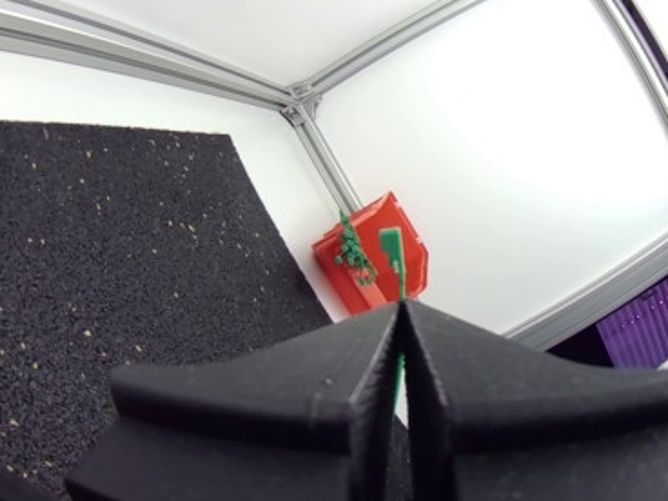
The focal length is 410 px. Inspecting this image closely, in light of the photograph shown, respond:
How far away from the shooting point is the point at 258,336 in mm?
391

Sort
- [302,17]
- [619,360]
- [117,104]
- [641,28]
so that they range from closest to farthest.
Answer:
[117,104], [302,17], [641,28], [619,360]

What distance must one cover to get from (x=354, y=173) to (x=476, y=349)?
2.790ft

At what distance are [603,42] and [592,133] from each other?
21.5cm

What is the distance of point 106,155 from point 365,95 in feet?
2.146

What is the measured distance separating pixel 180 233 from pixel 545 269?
0.767 metres

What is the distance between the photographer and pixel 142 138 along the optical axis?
361mm

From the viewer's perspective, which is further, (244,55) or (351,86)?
(351,86)

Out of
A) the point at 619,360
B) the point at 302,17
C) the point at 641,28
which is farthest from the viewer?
the point at 619,360

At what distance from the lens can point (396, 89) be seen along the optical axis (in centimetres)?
82.6

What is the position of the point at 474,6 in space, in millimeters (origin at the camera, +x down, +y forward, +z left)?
(-524, 735, -290)

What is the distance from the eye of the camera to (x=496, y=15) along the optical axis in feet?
2.386

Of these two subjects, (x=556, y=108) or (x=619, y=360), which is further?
(x=619, y=360)

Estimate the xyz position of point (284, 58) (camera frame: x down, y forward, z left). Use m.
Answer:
(-0.344, 0.692, 0.100)

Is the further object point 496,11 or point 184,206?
point 496,11

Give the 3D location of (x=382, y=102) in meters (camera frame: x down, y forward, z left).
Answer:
(-0.317, 0.841, -0.099)

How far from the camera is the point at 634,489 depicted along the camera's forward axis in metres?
0.027

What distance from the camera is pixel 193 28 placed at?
0.457 metres

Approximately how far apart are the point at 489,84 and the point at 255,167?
20.67 inches

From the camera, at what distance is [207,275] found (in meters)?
0.368

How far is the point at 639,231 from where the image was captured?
748 mm

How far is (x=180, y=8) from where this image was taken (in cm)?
40.3

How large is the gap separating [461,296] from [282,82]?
1.989ft
